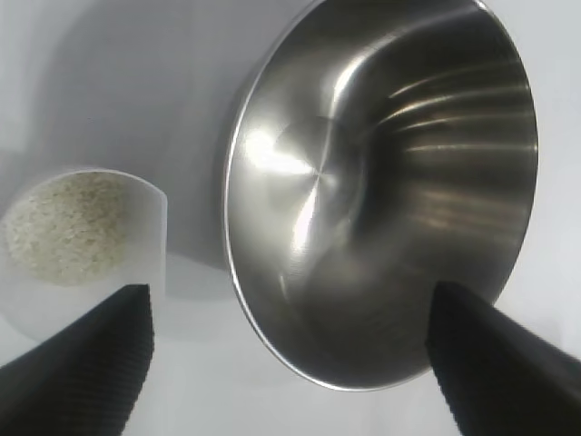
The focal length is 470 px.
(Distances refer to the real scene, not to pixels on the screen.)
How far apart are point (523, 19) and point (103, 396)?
16.94 inches

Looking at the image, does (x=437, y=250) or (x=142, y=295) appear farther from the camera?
(x=437, y=250)

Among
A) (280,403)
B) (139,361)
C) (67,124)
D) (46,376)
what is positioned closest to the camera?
(46,376)

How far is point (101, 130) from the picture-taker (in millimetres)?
259

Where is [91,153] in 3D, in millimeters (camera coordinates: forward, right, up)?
(258, -112, 29)

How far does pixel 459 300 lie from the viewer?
0.11m

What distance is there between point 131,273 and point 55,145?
0.275 ft

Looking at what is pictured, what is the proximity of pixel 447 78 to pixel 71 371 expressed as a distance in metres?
0.26

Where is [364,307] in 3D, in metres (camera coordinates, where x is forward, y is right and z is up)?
(0.301, 0.044, -0.065)

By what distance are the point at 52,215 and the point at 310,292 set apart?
0.524 feet

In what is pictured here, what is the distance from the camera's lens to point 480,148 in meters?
0.29

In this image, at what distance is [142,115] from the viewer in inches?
10.61

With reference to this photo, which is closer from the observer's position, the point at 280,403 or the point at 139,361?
the point at 139,361

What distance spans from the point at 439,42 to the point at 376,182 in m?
0.10

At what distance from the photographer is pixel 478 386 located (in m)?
0.10

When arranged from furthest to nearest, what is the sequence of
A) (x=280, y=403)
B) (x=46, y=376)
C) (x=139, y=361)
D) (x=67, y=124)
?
(x=280, y=403)
(x=67, y=124)
(x=139, y=361)
(x=46, y=376)

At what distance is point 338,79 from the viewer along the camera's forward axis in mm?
300

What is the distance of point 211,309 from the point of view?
312mm

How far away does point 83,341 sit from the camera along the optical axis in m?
0.09

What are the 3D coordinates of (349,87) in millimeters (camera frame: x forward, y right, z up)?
(305, 35, 77)

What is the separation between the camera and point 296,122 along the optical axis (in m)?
0.31

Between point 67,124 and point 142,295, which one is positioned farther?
point 67,124

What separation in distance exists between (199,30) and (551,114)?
0.34 m
